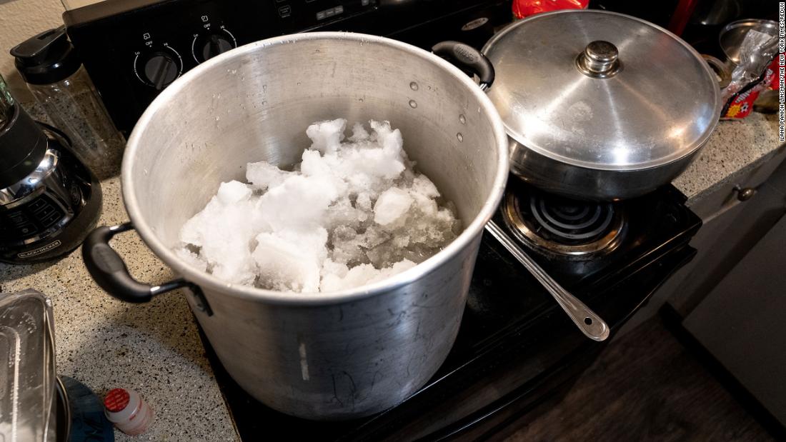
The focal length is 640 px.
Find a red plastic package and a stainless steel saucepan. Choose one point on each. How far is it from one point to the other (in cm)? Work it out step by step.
Red plastic package: at (751, 93), depth: about 99.9 cm
Stainless steel saucepan: at (600, 102), depth: about 80.2 cm
Difference across the image: about 30.3 cm
Depth difference = 99.9 - 80.2 = 19.7 cm
Total distance = sqrt(difference across the image^2 + depth difference^2) = sqrt(30.3^2 + 19.7^2) = 36.1 cm
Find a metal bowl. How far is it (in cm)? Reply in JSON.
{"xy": [739, 33], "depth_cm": 103.5}
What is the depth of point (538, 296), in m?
0.810
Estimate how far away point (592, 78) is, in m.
0.819
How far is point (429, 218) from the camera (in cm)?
74.0
